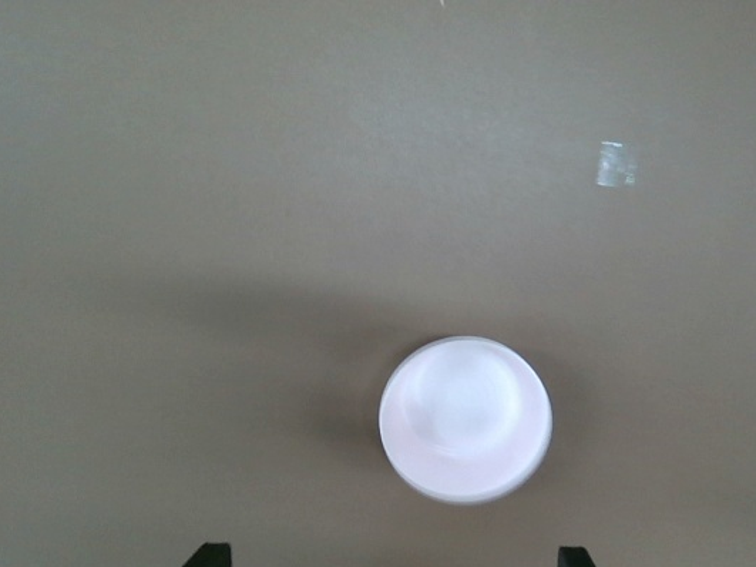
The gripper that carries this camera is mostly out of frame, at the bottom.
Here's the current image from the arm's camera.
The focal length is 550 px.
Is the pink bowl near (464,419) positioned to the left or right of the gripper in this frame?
Right
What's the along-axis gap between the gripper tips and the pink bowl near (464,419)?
About 26.2cm
